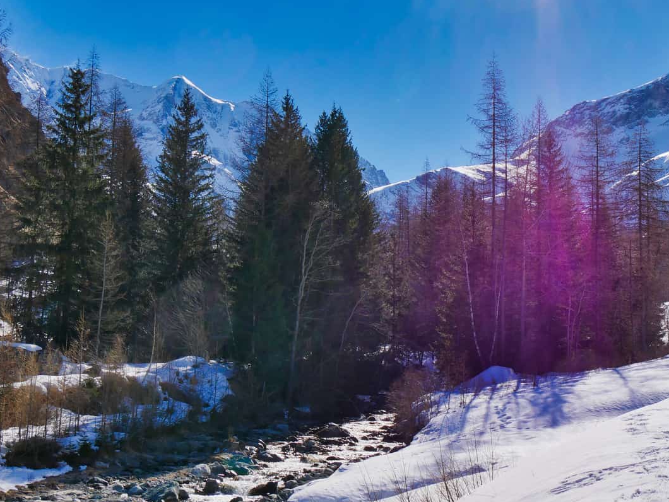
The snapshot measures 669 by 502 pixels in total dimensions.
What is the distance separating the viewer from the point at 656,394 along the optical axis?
12348mm

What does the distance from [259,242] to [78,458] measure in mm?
12043

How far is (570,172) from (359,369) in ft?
53.3

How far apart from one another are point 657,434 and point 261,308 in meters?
19.4

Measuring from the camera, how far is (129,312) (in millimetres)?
26471

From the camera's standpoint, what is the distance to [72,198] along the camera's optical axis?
24796mm

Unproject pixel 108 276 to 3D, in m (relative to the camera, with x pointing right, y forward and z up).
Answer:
(-10.92, 23.67, -1.25)

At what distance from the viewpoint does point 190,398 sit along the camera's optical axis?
65.3ft

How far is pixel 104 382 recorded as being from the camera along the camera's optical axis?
17.0 metres

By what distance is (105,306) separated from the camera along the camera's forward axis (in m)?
25.2

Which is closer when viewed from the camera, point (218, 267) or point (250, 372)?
point (250, 372)

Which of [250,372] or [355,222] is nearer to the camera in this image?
[250,372]

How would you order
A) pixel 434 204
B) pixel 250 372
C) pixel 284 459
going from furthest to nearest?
1. pixel 434 204
2. pixel 250 372
3. pixel 284 459

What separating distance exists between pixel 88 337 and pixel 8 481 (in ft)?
41.2

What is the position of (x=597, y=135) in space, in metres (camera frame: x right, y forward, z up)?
(12.79, 23.88, 5.61)

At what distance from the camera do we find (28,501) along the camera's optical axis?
11072 mm

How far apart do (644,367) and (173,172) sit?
25.4 metres

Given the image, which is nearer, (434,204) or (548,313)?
(548,313)

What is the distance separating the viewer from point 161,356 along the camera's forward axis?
23.4m

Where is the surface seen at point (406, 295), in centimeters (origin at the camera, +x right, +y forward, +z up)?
(484, 3303, -302)

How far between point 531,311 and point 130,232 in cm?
2456

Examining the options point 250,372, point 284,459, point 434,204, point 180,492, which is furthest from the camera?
point 434,204

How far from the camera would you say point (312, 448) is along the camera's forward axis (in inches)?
703
